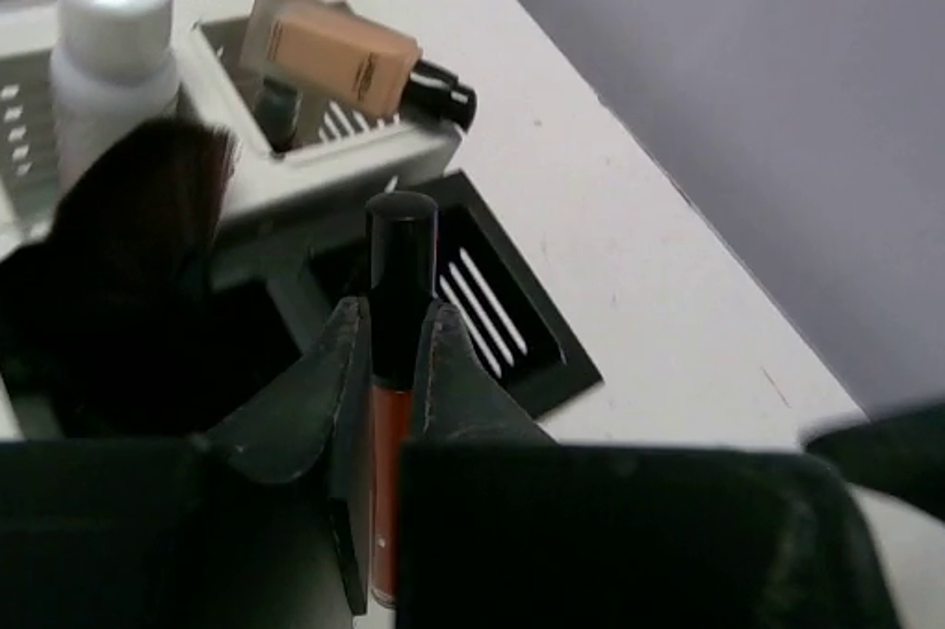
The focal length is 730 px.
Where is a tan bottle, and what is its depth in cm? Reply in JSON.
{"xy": [301, 43], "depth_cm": 29.7}
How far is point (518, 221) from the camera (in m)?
0.485
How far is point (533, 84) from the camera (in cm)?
56.2
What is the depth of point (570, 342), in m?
0.285
